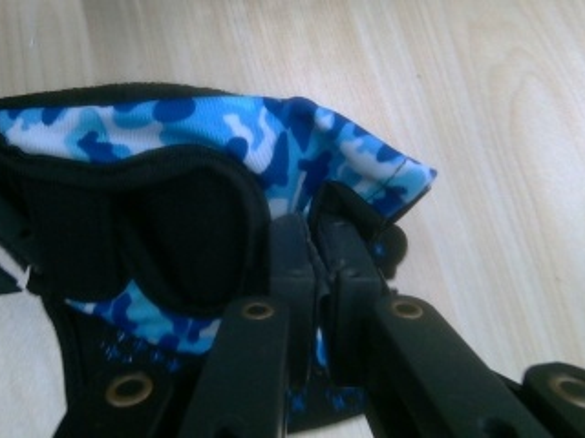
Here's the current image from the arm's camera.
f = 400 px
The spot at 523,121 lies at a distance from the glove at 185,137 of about 16.0 cm.
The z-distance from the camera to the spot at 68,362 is 12.3 cm.
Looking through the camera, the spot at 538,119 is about 17.6 cm away.
